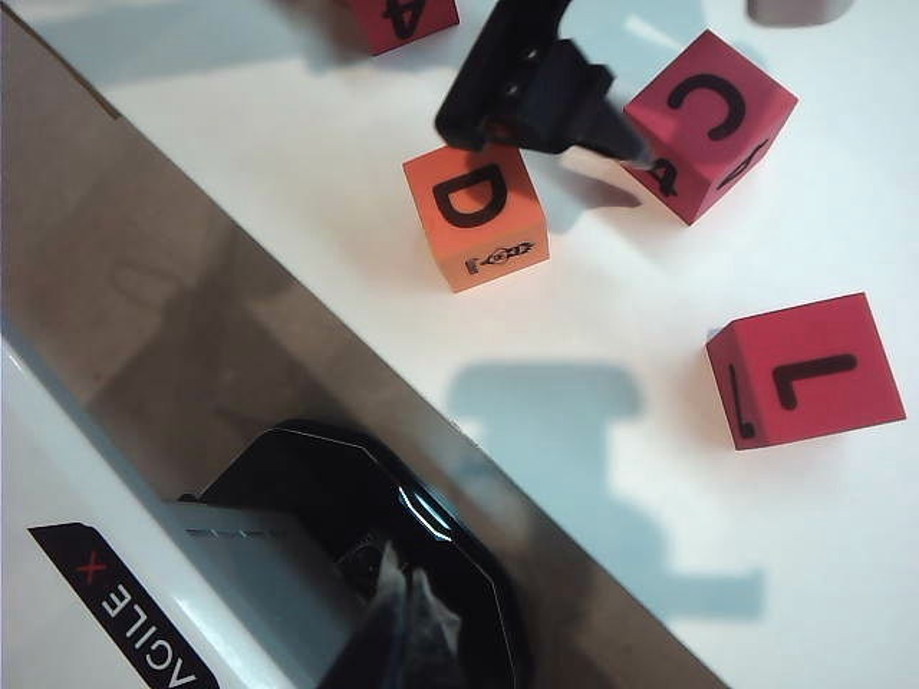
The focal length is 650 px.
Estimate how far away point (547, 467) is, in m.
0.31
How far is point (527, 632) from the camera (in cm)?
102.8
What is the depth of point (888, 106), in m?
0.32
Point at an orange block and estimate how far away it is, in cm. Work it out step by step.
Position in the image: (483, 218)
Edges: (423, 229), (533, 190)
Apparent size = √((533 - 423)² + (229 - 190)²) = 117 px
Physical size ≈ 5.0 cm
Distance from the camera = focal length × physical size / apparent size = 650 × 5.0 / 117 = 27.8 cm
